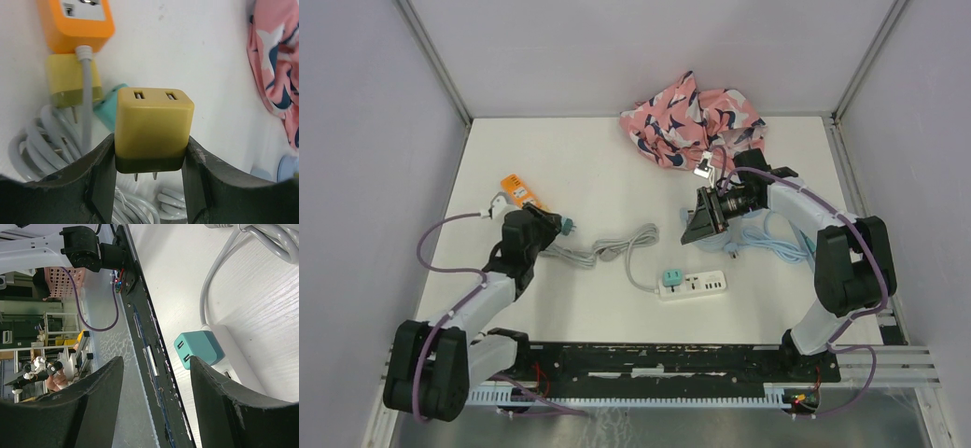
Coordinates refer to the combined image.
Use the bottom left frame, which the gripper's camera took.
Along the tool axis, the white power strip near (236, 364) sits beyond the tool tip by 4 centimeters.
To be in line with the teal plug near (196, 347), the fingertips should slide 5 centimeters right.
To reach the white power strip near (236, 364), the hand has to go right.
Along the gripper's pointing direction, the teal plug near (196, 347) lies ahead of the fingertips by 5 centimeters.
